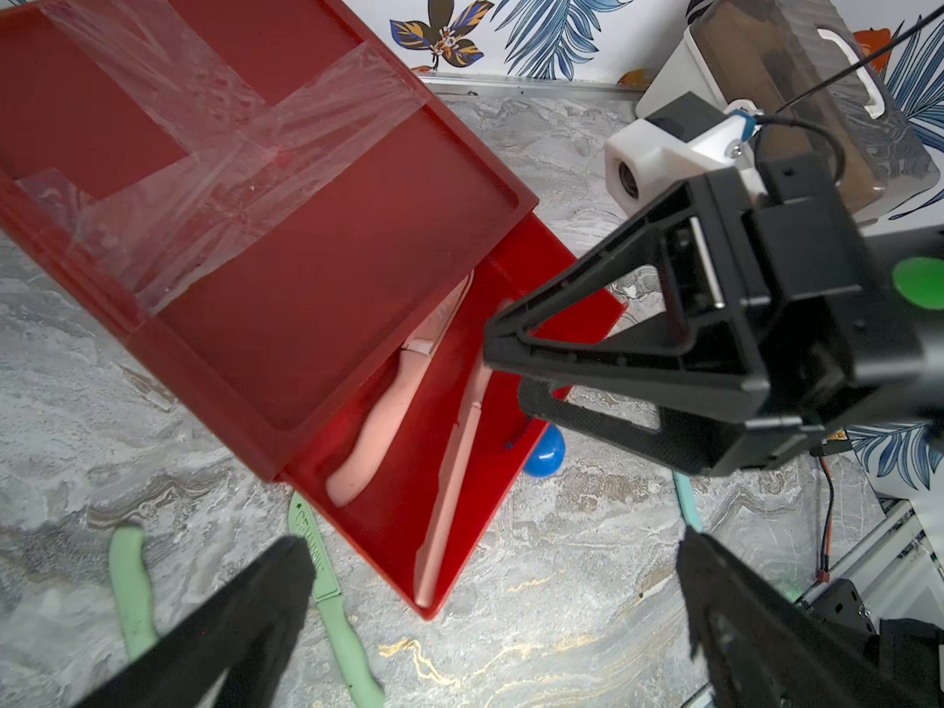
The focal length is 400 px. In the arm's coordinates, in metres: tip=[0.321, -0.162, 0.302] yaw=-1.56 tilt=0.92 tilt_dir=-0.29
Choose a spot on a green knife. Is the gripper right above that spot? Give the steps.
Green knife: at (336, 620)
Where the gripper would land: (432, 540)
Error right in the picture ≈ -0.026 m
Error up in the picture ≈ -0.064 m
Picture right, in the arm's axes = (cos(yaw), sin(yaw)) = (cos(-1.56), sin(-1.56)) = (0.011, -1.000)
Picture up, in the arm's axes = (-sin(yaw), cos(yaw)) = (1.000, 0.011)
Move = error right · picture right + error up · picture up = -0.026 · (0.011, -1.000) + (-0.064) · (1.000, 0.011) = (-0.064, 0.025) m
Target = tip + move = (0.321, -0.162) + (-0.064, 0.025) = (0.257, -0.137) m
Distance to move = √((-0.064)² + 0.025²) = 0.069 m
Lined up (within 0.02 m)? 0.069 ≥ 0.02, so no
